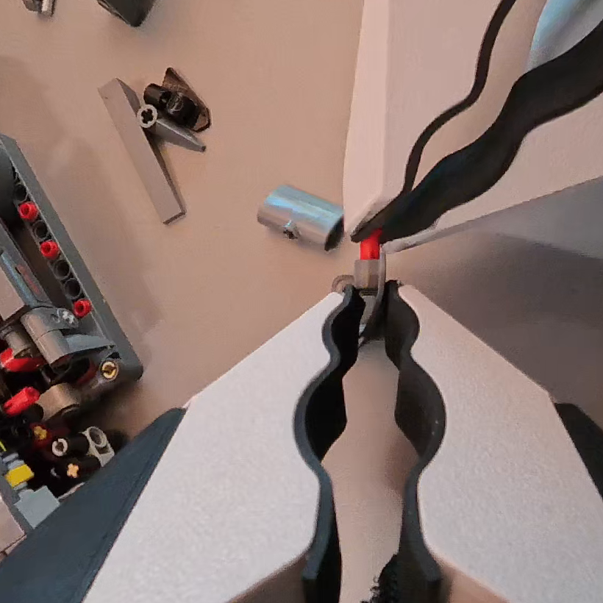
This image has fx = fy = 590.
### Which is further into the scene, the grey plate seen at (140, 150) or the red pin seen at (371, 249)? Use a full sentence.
For the grey plate seen at (140, 150) versus the red pin seen at (371, 249), the deeper object is the grey plate.

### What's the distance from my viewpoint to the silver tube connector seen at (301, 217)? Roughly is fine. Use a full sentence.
The range from the camera to the silver tube connector seen at (301, 217) is 18 cm.

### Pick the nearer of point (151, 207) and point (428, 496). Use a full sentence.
Comparing how far point (151, 207) and point (428, 496) are from the camera, the nearer is point (428, 496).

